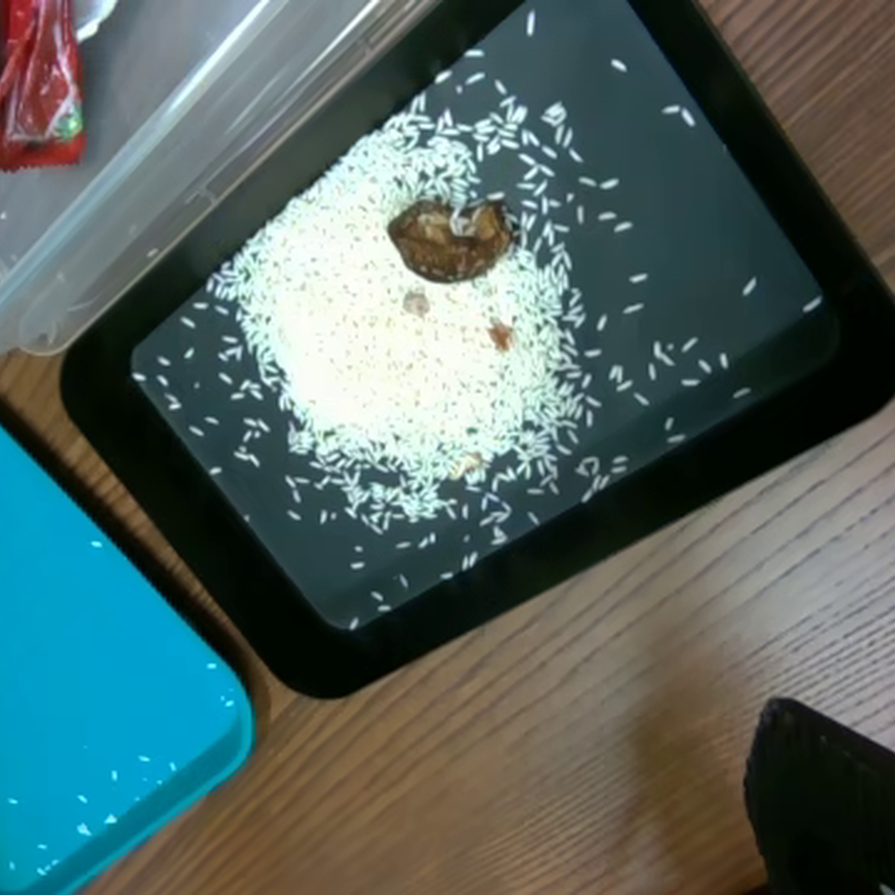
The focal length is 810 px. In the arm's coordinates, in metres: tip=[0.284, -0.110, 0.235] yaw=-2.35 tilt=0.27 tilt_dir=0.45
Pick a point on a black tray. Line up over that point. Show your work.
Black tray: at (821, 371)
Going straight down, the gripper lands at: (518, 336)
Gap right in the picture ≈ 0.108 m
Gap up in the picture ≈ -0.004 m
Picture right, in the arm's axes = (cos(yaw), sin(yaw)) = (cos(-2.35), sin(-2.35)) = (-0.703, -0.711)
Picture up, in the arm's axes = (-sin(yaw), cos(yaw)) = (0.711, -0.703)
Move = gap right · picture right + gap up · picture up = 0.108 · (-0.703, -0.711) + (-0.004) · (0.711, -0.703) = (-0.079, -0.074) m
Target = tip + move = (0.284, -0.110) + (-0.079, -0.074) = (0.205, -0.184) m
Distance to move = √((-0.079)² + (-0.074)²) = 0.108 m
Already lined up (within 0.02 m)? 0.108 ≥ 0.02, so no
